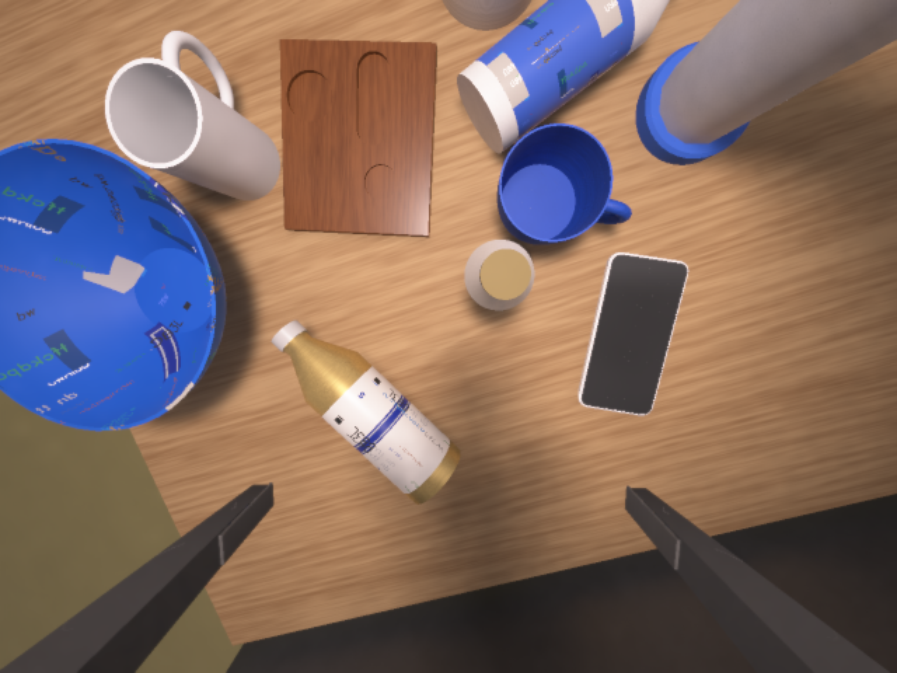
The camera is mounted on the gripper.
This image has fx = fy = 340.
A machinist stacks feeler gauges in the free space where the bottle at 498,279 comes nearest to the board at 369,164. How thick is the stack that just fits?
0.05 m
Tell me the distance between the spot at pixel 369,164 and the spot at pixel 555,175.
0.17 m
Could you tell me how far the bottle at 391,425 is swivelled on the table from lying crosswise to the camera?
45°
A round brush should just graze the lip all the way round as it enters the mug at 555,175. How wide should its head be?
0.08 m
